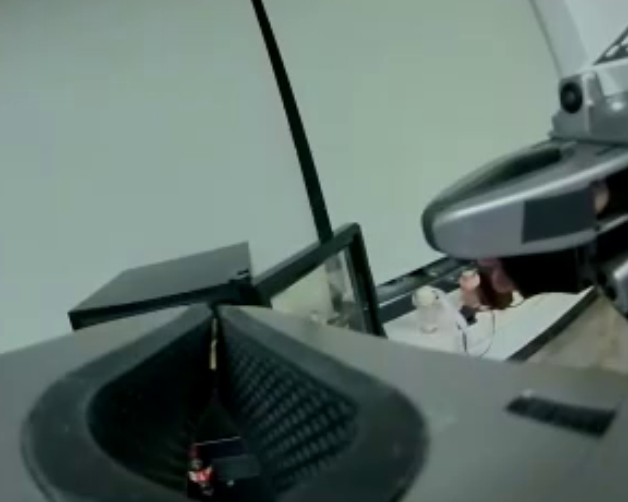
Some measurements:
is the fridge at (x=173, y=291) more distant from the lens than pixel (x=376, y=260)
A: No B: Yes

A

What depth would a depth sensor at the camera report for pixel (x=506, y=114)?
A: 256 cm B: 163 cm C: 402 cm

B

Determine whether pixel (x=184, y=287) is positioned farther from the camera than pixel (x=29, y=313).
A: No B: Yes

A

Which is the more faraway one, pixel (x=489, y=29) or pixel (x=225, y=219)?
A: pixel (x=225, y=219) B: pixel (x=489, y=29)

B

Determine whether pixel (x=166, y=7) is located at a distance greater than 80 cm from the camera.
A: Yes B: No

A

